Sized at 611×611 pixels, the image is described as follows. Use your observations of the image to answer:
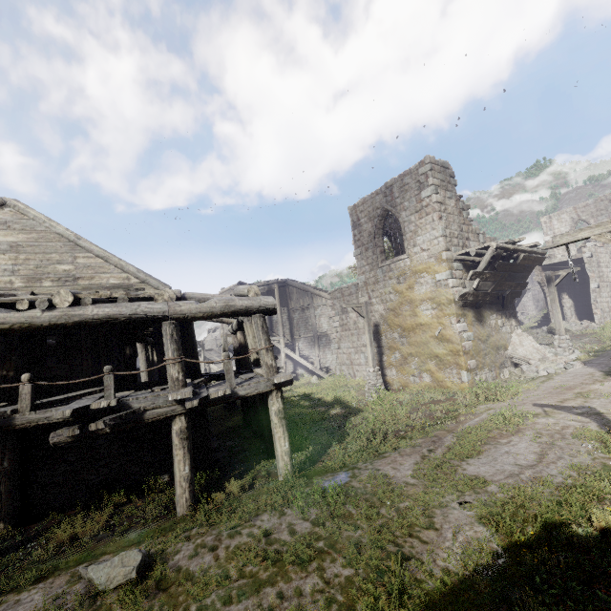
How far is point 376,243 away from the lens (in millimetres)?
17812

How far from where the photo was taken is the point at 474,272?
43.5 feet

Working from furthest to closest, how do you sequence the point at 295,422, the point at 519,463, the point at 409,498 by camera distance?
1. the point at 295,422
2. the point at 519,463
3. the point at 409,498

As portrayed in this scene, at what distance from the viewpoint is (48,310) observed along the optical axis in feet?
23.3

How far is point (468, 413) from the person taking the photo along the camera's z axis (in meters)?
10.7

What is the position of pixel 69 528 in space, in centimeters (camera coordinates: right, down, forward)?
(-518, 489, 670)

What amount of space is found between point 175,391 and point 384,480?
5.20 m

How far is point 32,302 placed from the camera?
738 cm

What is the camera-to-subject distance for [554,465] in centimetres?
645

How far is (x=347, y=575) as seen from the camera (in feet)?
14.3

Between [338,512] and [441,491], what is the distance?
2.12m

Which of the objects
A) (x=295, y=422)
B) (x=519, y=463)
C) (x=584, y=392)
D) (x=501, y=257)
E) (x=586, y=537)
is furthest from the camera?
(x=501, y=257)

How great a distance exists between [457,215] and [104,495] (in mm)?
17923

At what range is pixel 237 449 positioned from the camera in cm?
1142

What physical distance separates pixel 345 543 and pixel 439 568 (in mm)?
1396

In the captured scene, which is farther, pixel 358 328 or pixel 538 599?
pixel 358 328

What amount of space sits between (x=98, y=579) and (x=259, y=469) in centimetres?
492

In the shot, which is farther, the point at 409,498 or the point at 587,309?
the point at 587,309

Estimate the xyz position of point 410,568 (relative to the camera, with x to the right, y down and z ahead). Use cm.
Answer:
(138, 347, 403)

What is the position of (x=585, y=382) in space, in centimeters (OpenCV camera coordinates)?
(1071, 294, 1168)

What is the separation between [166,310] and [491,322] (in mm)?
15154

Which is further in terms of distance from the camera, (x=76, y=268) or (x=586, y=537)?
(x=76, y=268)

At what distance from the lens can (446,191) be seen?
15297 millimetres
